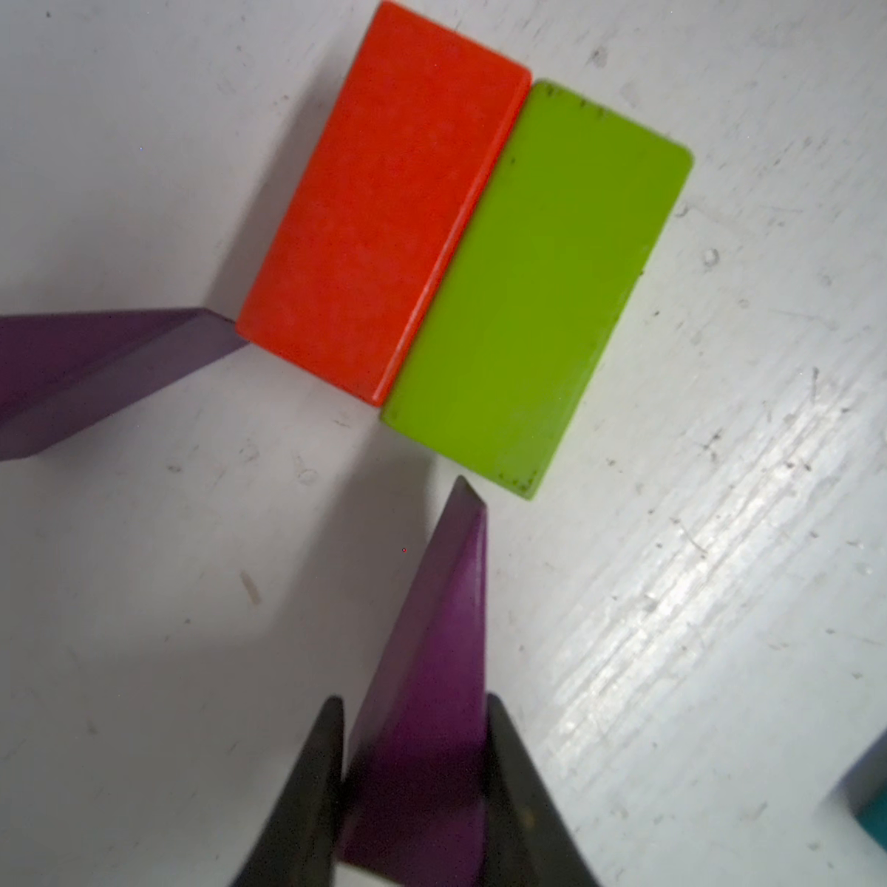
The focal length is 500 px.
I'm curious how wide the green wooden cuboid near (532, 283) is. roughly 2.9 centimetres
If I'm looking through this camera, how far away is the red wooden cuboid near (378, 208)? About 8.5 centimetres from the camera.
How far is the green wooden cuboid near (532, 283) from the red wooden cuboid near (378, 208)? Approximately 2.9 centimetres.
